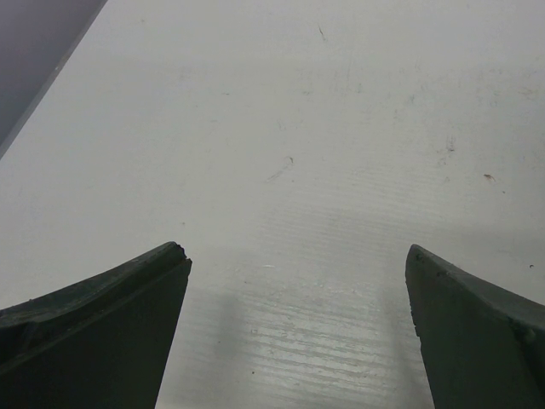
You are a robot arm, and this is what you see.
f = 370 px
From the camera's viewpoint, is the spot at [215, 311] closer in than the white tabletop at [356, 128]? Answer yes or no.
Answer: yes
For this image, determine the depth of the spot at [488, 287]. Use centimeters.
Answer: 9.4 cm.
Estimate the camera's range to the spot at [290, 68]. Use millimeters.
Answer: About 267 mm.
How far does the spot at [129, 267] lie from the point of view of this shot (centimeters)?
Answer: It's roughly 11.4 cm from the lens.
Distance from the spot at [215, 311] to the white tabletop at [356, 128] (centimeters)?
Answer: Roughly 13.9 cm.
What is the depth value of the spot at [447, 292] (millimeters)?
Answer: Approximately 103 mm.
